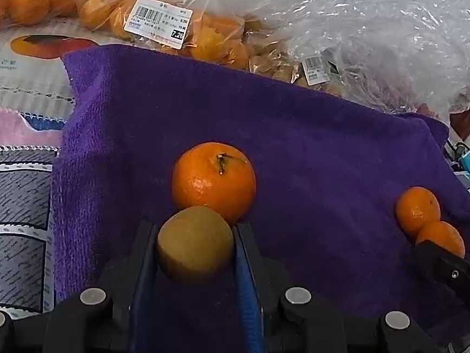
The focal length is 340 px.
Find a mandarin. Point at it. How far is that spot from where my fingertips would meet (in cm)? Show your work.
Where the fingertips would meet: pixel (193, 235), depth ~ 13.1 cm
Mandarin: pixel (213, 181), depth ~ 15.1 cm
Forward = object depth - fingertip depth = 15.1 - 13.1 = 2.0 cm
Right of the fingertips ~ 0.9 cm
Down from the fingertips ~ -2.0 cm
Distance = sqrt(forward**2 + right**2 + down**2) = sqrt(2.0**2 + 0.9**2 + (-2.0)**2) = 3.0 cm
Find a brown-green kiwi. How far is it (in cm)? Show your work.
Position in the image: (194, 243)
Edges: (161, 262), (228, 224)
Apparent span = sqrt((228 - 161)**2 + (262 - 224)**2) = 77 px
Actual span ~ 2.6 cm
Depth = focal length * actual span / apparent span = 340 * 2.6 / 77 = 11.5 cm
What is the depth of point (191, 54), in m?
0.282
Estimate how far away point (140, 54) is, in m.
0.206
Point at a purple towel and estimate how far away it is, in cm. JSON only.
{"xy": [308, 151], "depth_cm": 25.0}
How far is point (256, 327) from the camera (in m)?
0.074
